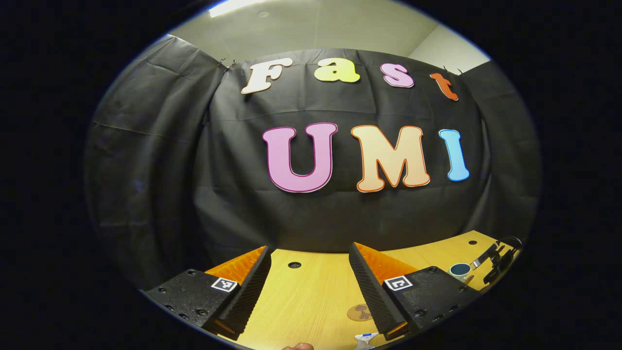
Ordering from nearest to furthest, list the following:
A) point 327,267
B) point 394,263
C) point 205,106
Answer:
point 394,263
point 327,267
point 205,106

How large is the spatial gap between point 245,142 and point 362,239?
69.6cm

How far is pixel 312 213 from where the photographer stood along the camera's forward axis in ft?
1.97

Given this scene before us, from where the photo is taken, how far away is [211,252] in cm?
56.4

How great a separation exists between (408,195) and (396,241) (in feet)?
0.78

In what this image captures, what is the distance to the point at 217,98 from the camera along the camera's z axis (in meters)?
0.67

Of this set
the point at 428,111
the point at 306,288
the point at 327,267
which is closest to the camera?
the point at 306,288

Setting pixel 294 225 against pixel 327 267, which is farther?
pixel 294 225

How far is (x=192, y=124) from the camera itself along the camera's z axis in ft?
1.88

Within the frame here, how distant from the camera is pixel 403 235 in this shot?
1.809ft

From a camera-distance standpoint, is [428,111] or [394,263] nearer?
[394,263]

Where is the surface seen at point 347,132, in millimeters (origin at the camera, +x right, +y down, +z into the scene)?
(146, -200, 586)

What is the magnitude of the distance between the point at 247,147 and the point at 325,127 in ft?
1.15

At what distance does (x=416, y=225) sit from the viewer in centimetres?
53.9

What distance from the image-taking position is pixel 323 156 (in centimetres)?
58.4

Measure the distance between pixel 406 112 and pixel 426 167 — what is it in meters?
0.30

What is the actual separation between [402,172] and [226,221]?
0.79m

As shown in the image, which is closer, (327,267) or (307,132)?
(327,267)

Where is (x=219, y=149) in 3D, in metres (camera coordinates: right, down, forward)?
(-0.429, -0.145, 0.634)

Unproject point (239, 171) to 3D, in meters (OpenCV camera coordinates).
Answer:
(-0.309, -0.026, 0.622)

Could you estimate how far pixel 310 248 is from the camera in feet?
2.03

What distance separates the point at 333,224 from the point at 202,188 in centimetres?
61.4

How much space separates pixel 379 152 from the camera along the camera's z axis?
0.56m
